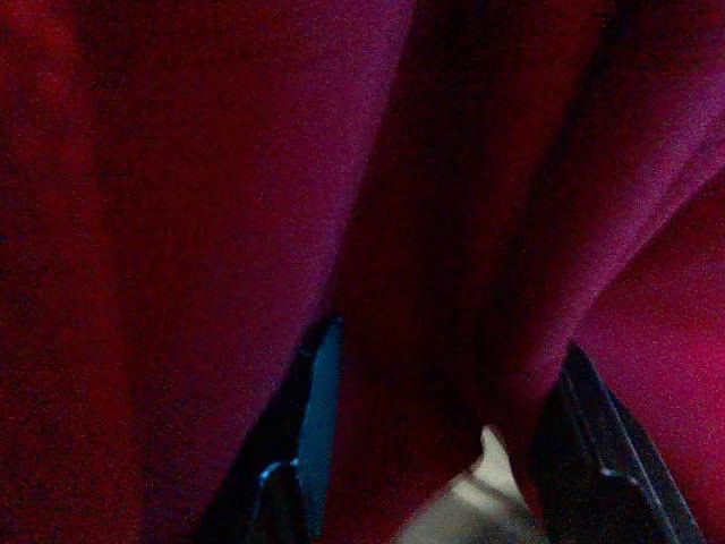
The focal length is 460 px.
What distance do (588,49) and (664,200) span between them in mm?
27

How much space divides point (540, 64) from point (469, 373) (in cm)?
5.3

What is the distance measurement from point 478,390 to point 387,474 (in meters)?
0.032

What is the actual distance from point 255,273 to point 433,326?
3.9 centimetres

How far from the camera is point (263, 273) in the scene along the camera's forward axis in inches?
2.80

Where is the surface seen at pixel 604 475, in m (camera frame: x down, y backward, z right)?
(0.028, -0.062, 0.032)

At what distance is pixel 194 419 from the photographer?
76 millimetres

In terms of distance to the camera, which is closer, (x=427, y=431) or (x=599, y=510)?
(x=599, y=510)

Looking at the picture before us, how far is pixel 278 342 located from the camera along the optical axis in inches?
3.20

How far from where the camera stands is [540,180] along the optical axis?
0.065 meters

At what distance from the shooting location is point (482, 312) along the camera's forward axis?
0.257 ft

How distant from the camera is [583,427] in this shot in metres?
0.067

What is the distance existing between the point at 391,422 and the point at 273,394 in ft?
0.123

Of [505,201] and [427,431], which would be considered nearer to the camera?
[505,201]

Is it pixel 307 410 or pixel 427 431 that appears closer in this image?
pixel 307 410

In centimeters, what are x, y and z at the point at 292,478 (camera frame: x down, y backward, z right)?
(3.0, -6.5, -1.0)

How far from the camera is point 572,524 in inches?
2.59

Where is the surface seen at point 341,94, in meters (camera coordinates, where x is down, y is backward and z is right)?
(-0.024, -0.062, -0.003)

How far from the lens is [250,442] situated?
0.227 feet

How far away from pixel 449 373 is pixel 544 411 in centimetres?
2.4

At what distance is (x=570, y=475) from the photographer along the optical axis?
0.220ft
